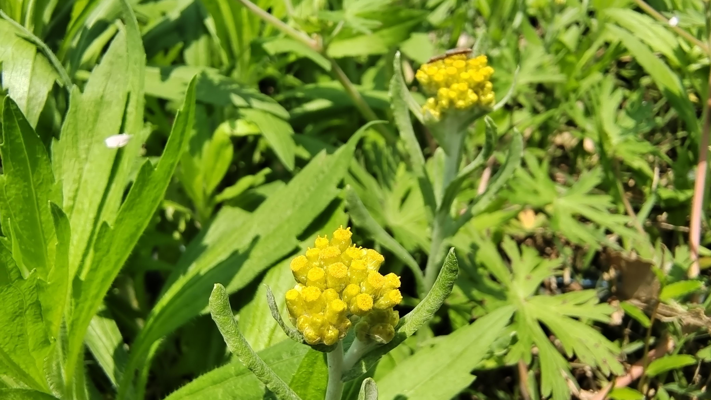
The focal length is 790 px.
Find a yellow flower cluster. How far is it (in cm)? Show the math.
Pixel: (340, 290)
Edge pixels: (289, 312), (394, 274)
Size in pixels = √((394 - 289)² + (312 - 274)²) = 112 px
Actual size ≈ 2.0 cm
Depth = focal length × actual size / size in pixels = 790 × 2.0 / 112 = 14.1 cm
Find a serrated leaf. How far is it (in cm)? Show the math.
Pixel: (128, 227)
Edge pixels: (66, 364), (194, 82)
Size in pixels = √((194 - 66)² + (364 - 82)²) = 310 px
Actual size ≈ 6.9 cm
Depth = focal length × actual size / size in pixels = 790 × 6.9 / 310 = 17.6 cm
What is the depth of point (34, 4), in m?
0.212
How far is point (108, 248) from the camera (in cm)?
17.1
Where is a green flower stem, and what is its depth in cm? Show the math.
Pixel: (443, 209)
Edge pixels: (429, 289), (457, 129)
Size in pixels = √((457 - 429)² + (289 - 129)²) = 162 px
Actual size ≈ 4.4 cm
Depth = focal length × actual size / size in pixels = 790 × 4.4 / 162 = 21.5 cm
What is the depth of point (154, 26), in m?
0.257
